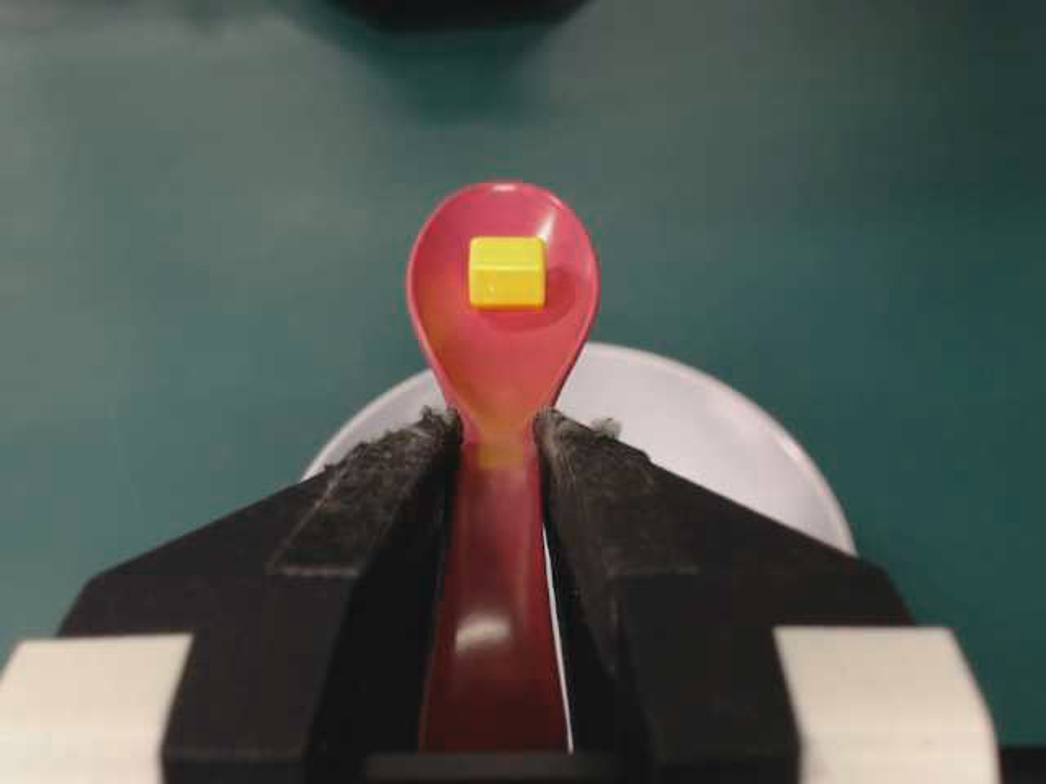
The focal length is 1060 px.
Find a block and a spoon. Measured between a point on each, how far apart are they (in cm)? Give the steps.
Block: at (507, 265), depth ≈ 19.3 cm
Spoon: at (499, 363), depth ≈ 18.1 cm
Gap in the image plane ≈ 1.8 cm
Depth gap = 19.3 - 18.1 = 1.2 cm
Straight-line distance = √(gap in the image plane² + depth gap²) = √(1.8² + 1.2²) = 2.2 cm
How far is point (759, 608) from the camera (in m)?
0.081
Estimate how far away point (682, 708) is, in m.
0.077
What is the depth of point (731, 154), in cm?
48.9
